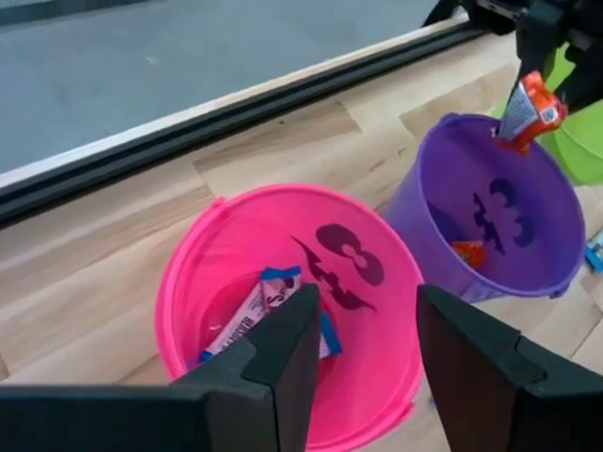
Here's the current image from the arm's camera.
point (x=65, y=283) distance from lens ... 30.0 cm
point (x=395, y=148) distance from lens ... 42.6 cm
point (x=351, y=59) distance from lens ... 44.4 cm
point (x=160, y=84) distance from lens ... 137.4 cm
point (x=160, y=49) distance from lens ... 143.3 cm
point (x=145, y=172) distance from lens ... 34.7 cm
